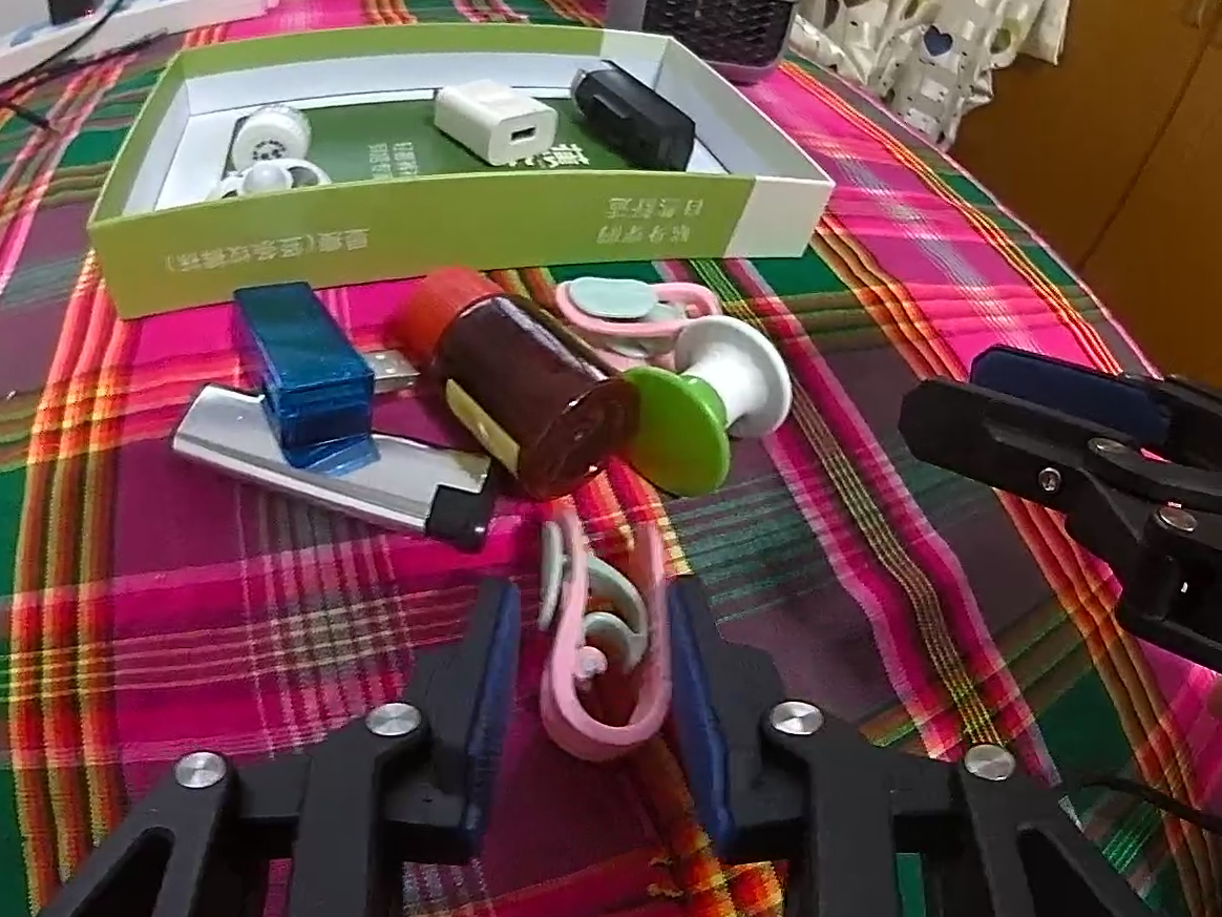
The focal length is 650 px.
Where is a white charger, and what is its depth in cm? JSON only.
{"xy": [491, 119], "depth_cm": 21.9}
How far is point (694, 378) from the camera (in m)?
0.14
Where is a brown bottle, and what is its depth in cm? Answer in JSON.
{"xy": [538, 399], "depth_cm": 12.9}
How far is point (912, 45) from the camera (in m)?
0.75
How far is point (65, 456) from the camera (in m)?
0.12
